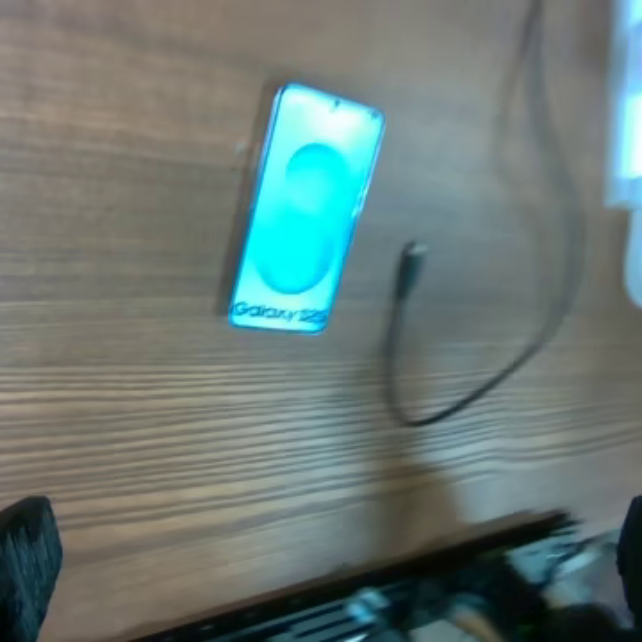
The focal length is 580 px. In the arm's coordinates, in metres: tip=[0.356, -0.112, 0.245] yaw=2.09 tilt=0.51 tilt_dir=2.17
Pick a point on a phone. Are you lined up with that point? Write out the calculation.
Phone: pixel (325, 131)
Spot straight below the gripper: (101, 208)
Offset right in the picture ~ 0.134 m
Offset up in the picture ~ 0.034 m
Picture right, in the arm's axes = (cos(yaw), sin(yaw)) = (cos(2.09), sin(2.09)) = (-0.496, 0.868)
Picture up, in the arm's axes = (-sin(yaw), cos(yaw)) = (-0.868, -0.496)
Move = offset right * picture right + offset up * picture up = 0.134 * (-0.496, 0.868) + 0.034 * (-0.868, -0.496) = (-0.096, 0.099) m
Goal = tip + move = (0.356, -0.112) + (-0.096, 0.099) = (0.260, -0.013) m
Distance to move = sqrt((-0.096)**2 + 0.099**2) = 0.138 m
Lined up (within 0.02 m)? 0.138 >= 0.02, so no
